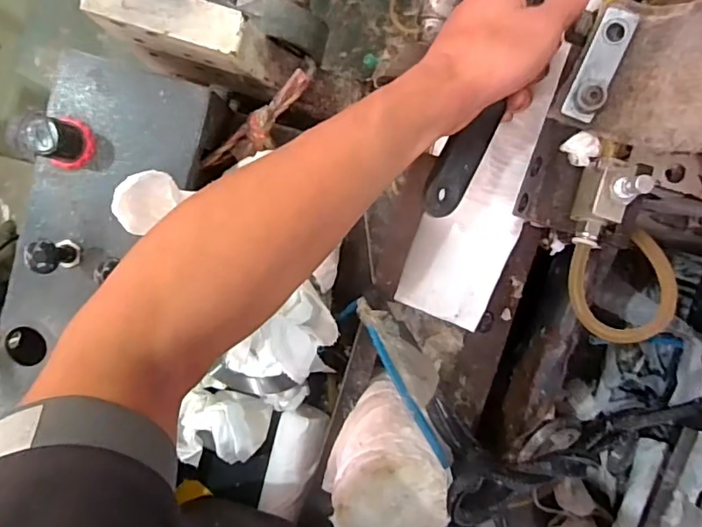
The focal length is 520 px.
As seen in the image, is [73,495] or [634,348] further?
[634,348]

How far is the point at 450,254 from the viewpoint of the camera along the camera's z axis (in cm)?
39.9

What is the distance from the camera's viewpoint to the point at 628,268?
601 millimetres

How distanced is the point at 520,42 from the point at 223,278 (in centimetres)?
20.7

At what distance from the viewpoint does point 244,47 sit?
1.235ft

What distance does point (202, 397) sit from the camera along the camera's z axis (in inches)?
17.66

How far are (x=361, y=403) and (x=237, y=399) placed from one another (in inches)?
5.41

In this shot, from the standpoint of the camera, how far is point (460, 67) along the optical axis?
0.29 m

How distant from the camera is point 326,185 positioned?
26.9cm

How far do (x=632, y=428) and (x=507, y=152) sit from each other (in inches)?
10.50

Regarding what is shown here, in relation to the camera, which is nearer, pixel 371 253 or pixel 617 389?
pixel 371 253

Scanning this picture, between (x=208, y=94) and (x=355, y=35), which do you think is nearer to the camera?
(x=208, y=94)

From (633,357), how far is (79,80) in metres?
0.61

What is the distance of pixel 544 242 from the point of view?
405 mm

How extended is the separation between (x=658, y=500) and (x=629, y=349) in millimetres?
172

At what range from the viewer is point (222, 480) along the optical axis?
0.49 m

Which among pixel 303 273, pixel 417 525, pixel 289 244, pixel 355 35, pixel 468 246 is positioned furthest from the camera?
pixel 355 35

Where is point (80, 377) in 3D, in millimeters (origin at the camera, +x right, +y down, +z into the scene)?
(-110, 46, 207)

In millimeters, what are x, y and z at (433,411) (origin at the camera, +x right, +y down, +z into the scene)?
(57, 103, 366)

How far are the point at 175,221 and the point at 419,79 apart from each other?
0.493 ft

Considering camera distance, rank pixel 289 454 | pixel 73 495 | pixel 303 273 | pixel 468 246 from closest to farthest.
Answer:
pixel 73 495 < pixel 303 273 < pixel 468 246 < pixel 289 454

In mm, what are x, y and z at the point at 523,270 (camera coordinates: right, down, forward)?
(131, 6, 403)

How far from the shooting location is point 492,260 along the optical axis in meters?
0.40
